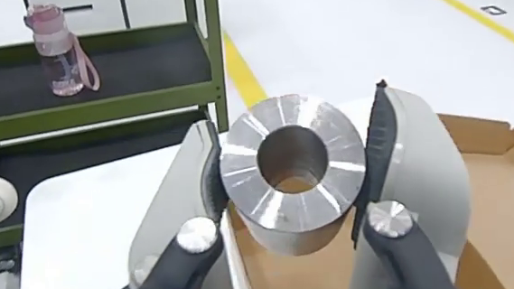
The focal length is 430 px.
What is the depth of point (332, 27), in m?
2.139
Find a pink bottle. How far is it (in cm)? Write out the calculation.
Position in the image: (68, 67)
Opposite edges: (44, 5), (78, 91)
Apparent size = sqrt((78 - 44)^2 + (91 - 5)^2) = 92 px
True size ≈ 20.8 cm
Distance from the camera = focal length * true size / apparent size = 430 * 20.8 / 92 = 97.2 cm
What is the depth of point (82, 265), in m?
0.470
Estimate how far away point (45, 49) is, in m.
0.931
